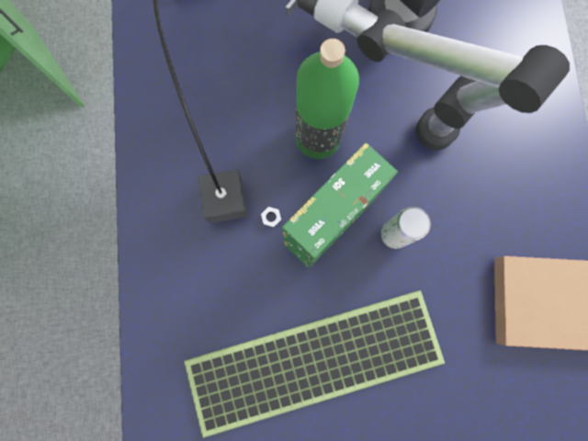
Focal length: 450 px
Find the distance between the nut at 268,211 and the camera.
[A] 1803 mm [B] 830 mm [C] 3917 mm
B
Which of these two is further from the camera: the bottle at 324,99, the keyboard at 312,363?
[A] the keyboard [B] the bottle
A
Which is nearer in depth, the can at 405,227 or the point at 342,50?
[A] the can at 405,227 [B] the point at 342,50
B
